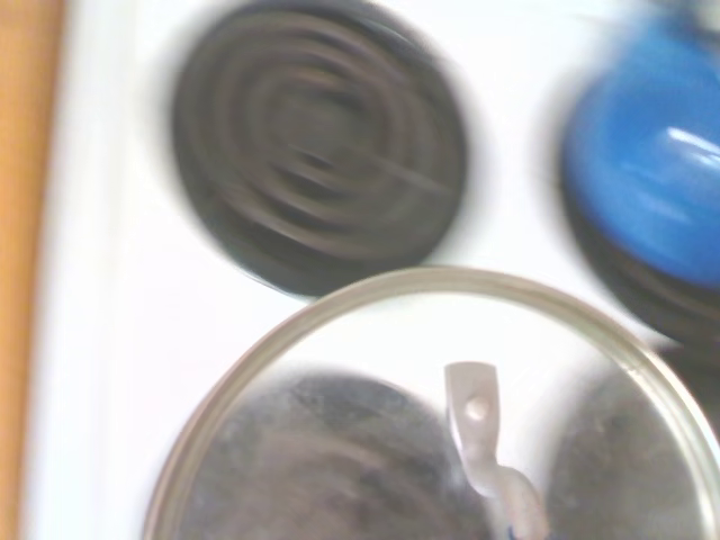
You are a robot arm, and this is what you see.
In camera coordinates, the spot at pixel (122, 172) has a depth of 0.405 m.
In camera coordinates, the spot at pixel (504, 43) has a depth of 0.487 m.
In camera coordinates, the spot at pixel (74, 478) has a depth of 0.354 m.
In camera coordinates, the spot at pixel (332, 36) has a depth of 0.457 m.
